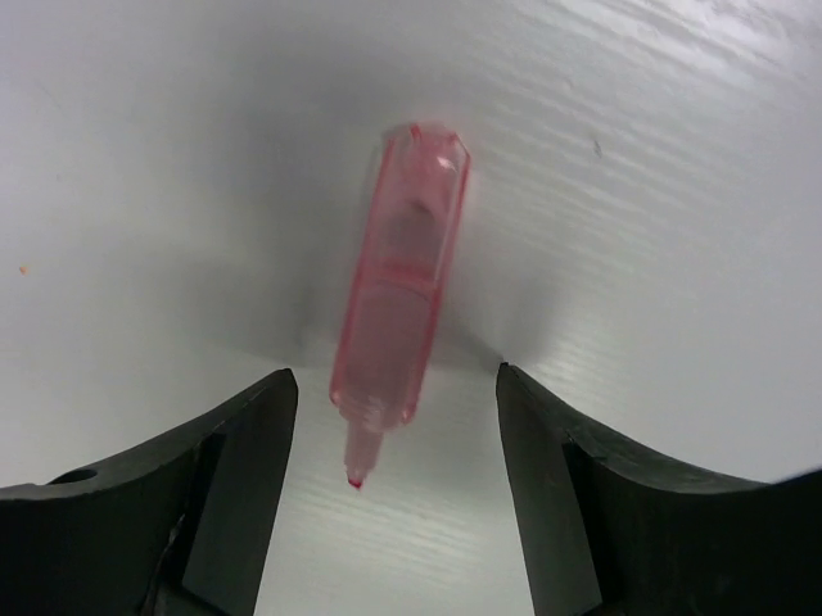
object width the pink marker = 26 mm
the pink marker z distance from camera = 139 mm
